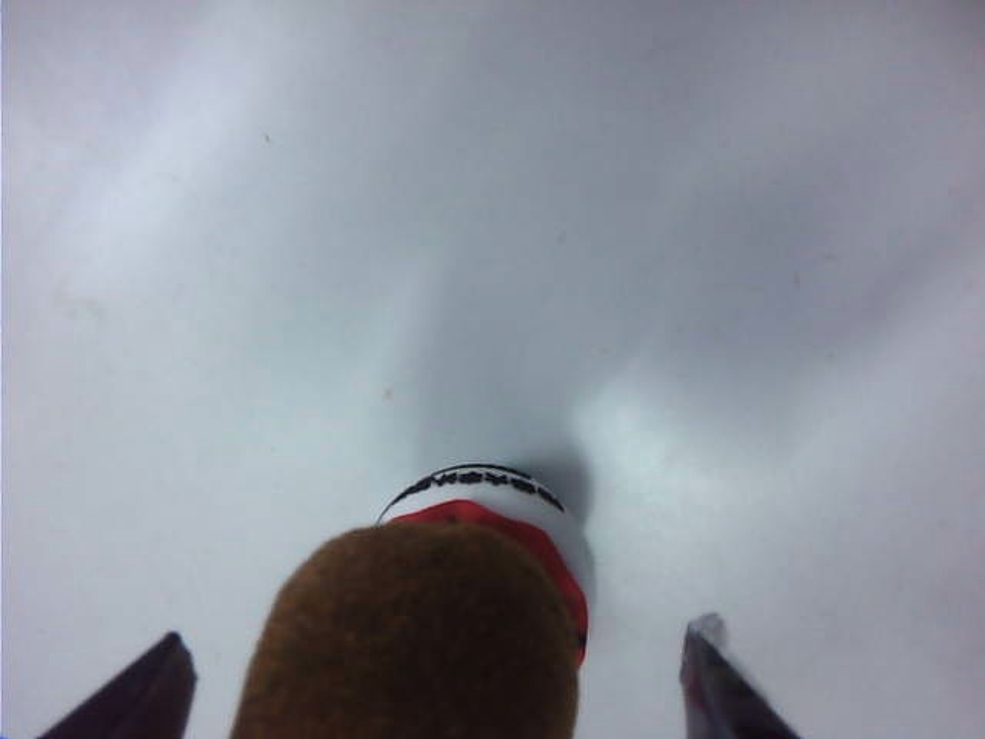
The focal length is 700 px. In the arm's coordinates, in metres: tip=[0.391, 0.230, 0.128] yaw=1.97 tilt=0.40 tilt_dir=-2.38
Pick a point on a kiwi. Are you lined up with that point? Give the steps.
Kiwi: at (410, 631)
Going straight down, the gripper lands at: (435, 639)
Gap right in the image ≈ -0.002 m
Gap up in the image ≈ 0.003 m
Image right, in the arm's axes = (cos(yaw), sin(yaw)) = (cos(1.97), sin(1.97)) = (-0.389, 0.921)
Image up, in the arm's axes = (-sin(yaw), cos(yaw)) = (-0.921, -0.389)
Move = gap right · image right + gap up · image up = -0.002 · (-0.389, 0.921) + 0.003 · (-0.921, -0.389) = (-0.002, -0.003) m
New position = tip + move = (0.391, 0.230) + (-0.002, -0.003) = (0.389, 0.227) m
Length of the move = √((-0.002)² + (-0.003)²) = 0.004 m
Lined up (within 0.02 m)? 0.004 < 0.02, so yes
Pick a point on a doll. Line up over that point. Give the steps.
Doll: at (565, 530)
Going straight down, the gripper lands at: (435, 639)
Gap right in the image ≈ 0.013 m
Gap up in the image ≈ -0.015 m (measured parallel to the ground, though from here the point appears above the landing spot)
Image right, in the arm's axes = (cos(yaw), sin(yaw)) = (cos(1.97), sin(1.97)) = (-0.389, 0.921)
Image up, in the arm's axes = (-sin(yaw), cos(yaw)) = (-0.921, -0.389)
Move = gap right · image right + gap up · image up = 0.013 · (-0.389, 0.921) + (-0.015) · (-0.921, -0.389) = (0.009, 0.018) m
New position = tip + move = (0.391, 0.230) + (0.009, 0.018) = (0.400, 0.248) m
Length of the move = √(0.009² + 0.018²) = 0.02012 m
Lined up to begin with (within 0.02 m)? 0.02012 ≥ 0.02, so no
